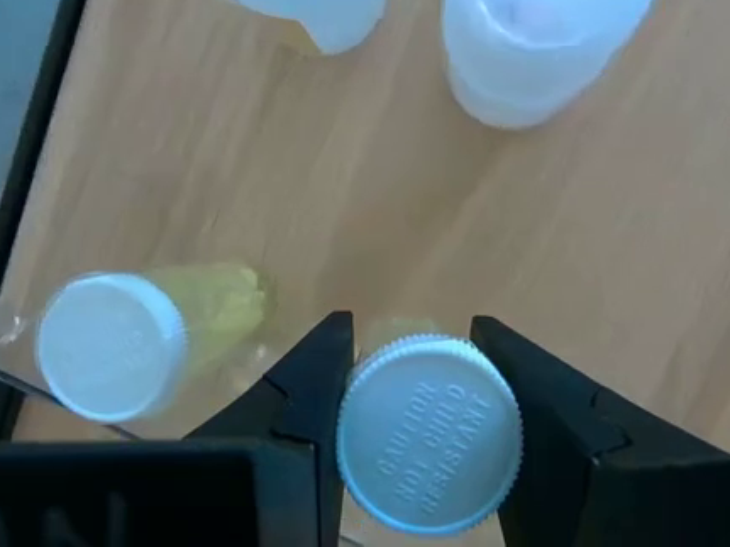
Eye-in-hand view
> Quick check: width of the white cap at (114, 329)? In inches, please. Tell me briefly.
The white cap at (114, 329) has a width of 1.0 in.
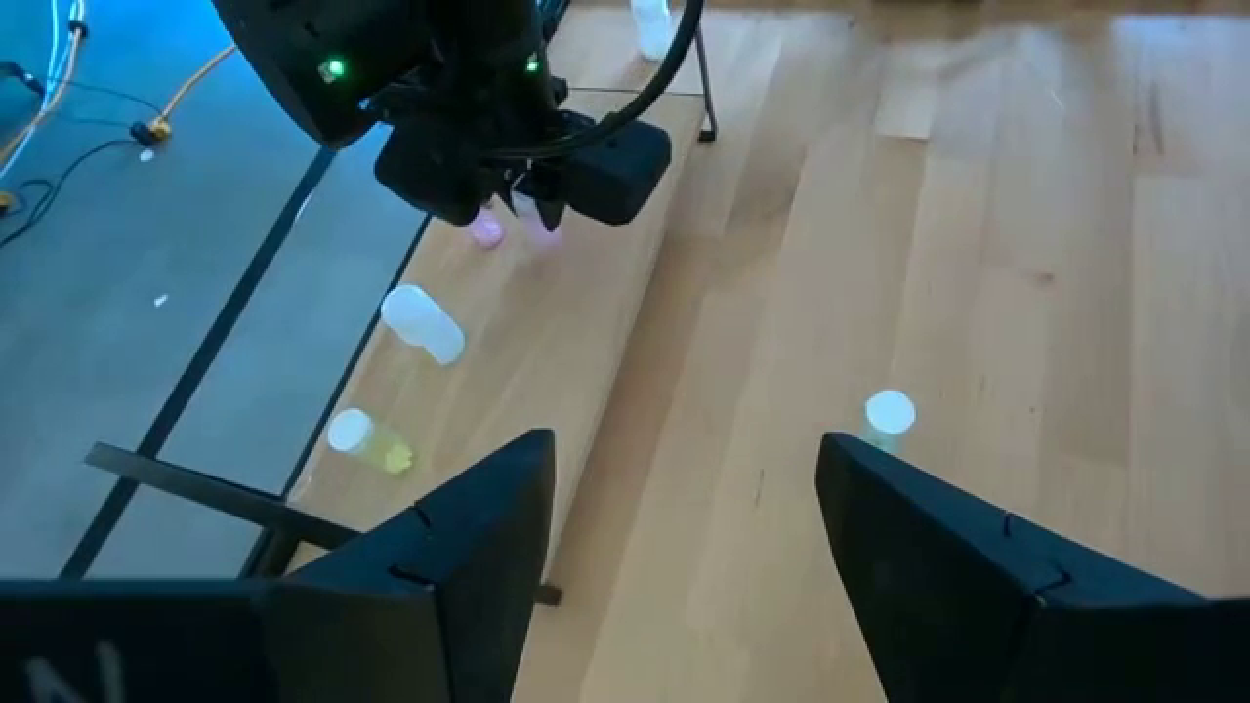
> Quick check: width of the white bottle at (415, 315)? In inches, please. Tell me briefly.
The white bottle at (415, 315) has a width of 1.3 in.
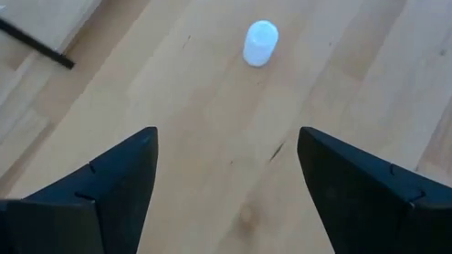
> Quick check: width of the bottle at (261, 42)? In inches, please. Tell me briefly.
The bottle at (261, 42) has a width of 1.3 in.
